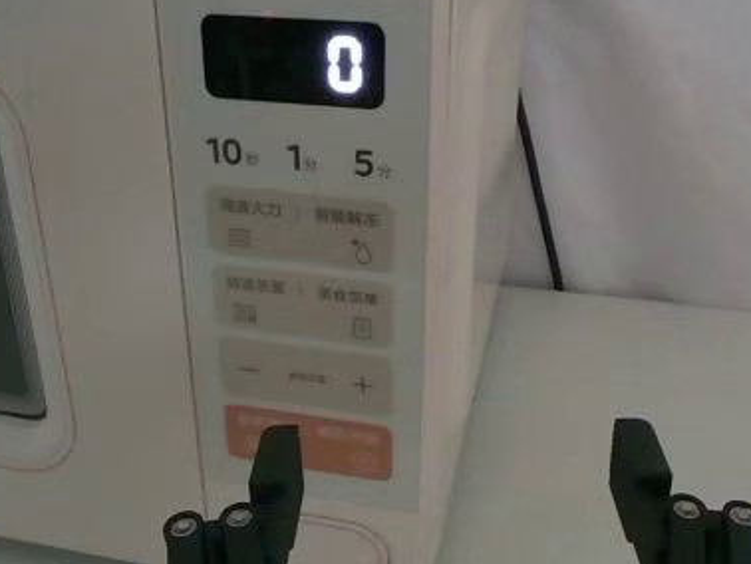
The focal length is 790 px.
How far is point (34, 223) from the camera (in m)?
0.254
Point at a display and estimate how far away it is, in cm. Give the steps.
Location: (257, 58)
Edges: (203, 55), (384, 66)
Size in pixels = sqrt((384 - 203)**2 + (66 - 55)**2) = 181 px
Actual size ~ 5.1 cm
Depth = focal length * actual size / size in pixels = 790 * 5.1 / 181 = 22.3 cm
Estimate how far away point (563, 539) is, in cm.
34.1
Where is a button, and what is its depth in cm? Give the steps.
Location: (257, 370)
Edges: (222, 365), (389, 388)
Size in pixels = sqrt((389 - 222)**2 + (388 - 365)**2) = 169 px
Actual size ~ 5.6 cm
Depth = focal length * actual size / size in pixels = 790 * 5.6 / 169 = 26.2 cm
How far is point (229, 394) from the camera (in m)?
0.260
